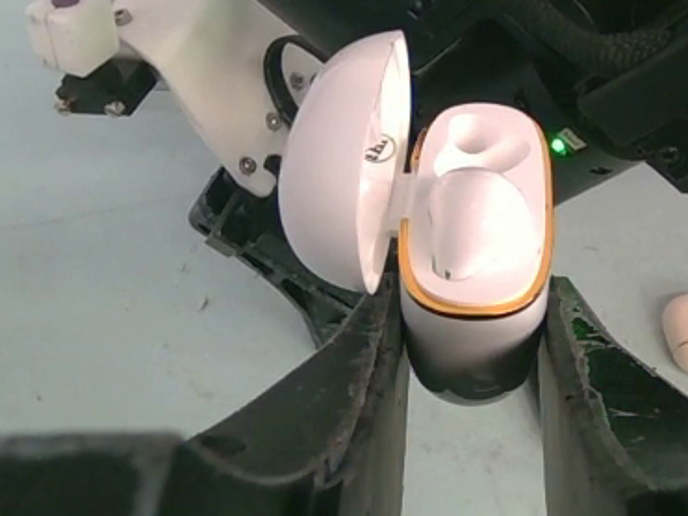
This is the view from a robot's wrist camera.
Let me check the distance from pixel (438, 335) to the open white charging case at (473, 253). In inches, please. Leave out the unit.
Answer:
0.5
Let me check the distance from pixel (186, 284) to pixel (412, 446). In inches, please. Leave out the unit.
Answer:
4.9
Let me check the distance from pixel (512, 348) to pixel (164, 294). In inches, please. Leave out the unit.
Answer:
11.1
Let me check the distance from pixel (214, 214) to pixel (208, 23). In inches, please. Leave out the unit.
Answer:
2.4
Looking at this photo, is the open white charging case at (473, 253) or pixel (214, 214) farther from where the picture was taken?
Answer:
pixel (214, 214)
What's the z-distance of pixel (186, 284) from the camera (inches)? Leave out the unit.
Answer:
15.1
